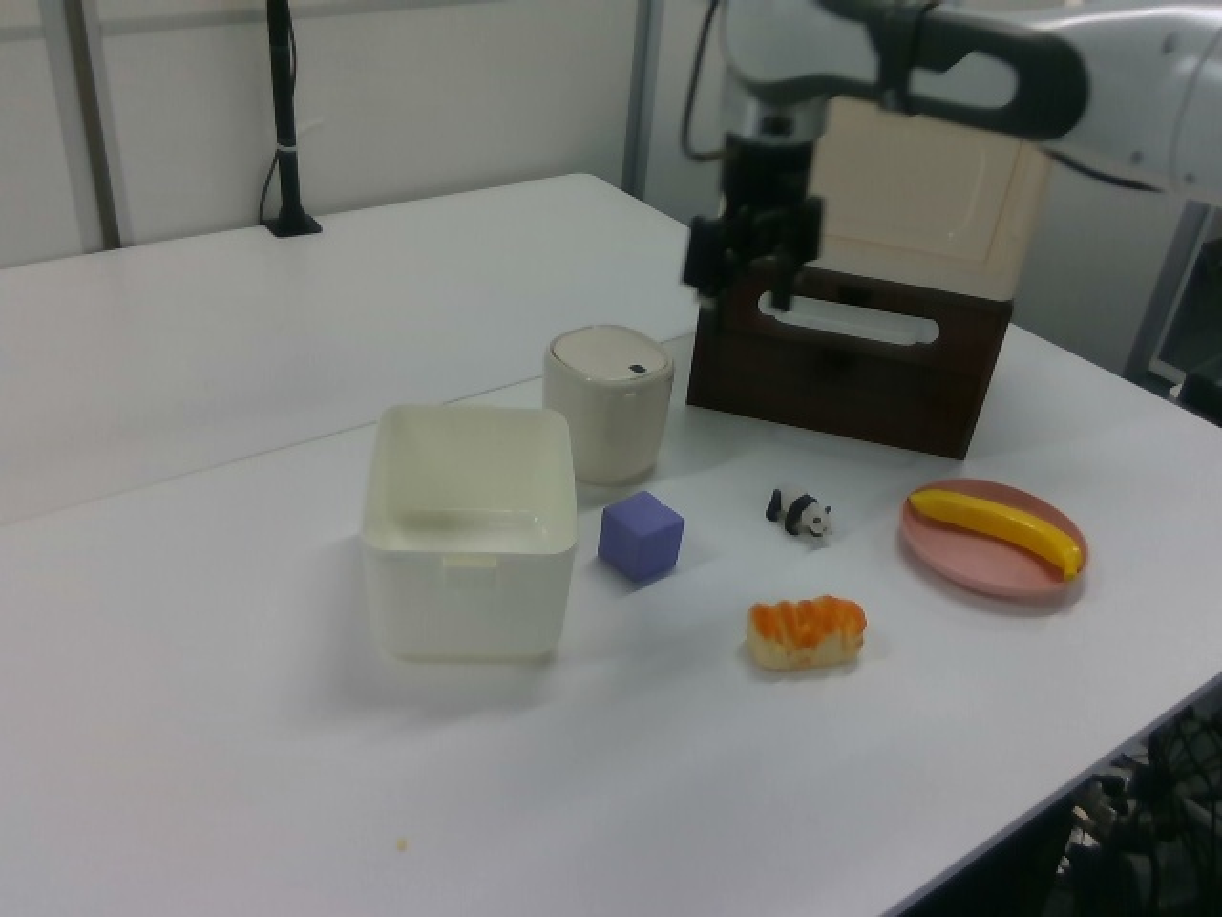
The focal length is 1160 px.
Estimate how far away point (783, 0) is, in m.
0.739
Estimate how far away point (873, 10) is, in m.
0.707
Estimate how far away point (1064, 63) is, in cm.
64.6
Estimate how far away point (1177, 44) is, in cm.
63.1
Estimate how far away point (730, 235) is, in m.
0.957
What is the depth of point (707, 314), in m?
0.983
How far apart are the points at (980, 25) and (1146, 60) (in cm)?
9.4
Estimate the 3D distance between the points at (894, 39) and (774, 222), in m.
0.286
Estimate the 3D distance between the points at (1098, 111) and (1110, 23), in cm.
4.8
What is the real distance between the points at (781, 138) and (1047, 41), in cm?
27.4
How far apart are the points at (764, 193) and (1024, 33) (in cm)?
29.5
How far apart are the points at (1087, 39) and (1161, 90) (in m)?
0.050
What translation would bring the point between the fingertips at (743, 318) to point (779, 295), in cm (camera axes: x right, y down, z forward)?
3.5, -2.3, 1.8
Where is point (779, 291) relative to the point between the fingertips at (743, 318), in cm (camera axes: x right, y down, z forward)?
3.4, -2.6, 1.6
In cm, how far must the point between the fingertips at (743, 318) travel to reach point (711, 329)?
5.0
